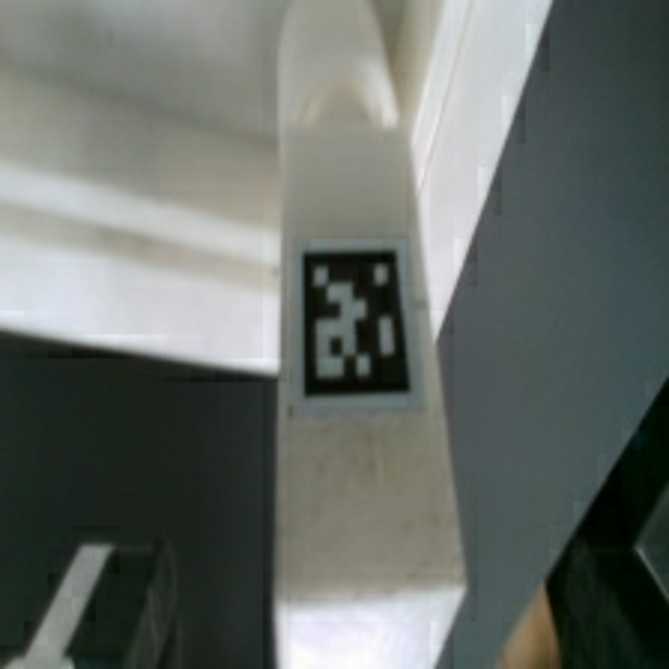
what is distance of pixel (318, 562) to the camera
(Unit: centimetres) around 8 centimetres
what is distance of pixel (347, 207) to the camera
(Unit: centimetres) around 11 centimetres
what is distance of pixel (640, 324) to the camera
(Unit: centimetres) around 22 centimetres
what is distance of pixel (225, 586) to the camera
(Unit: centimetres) around 26 centimetres
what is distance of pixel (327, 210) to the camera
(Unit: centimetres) around 11 centimetres
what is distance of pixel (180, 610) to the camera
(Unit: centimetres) around 26 centimetres
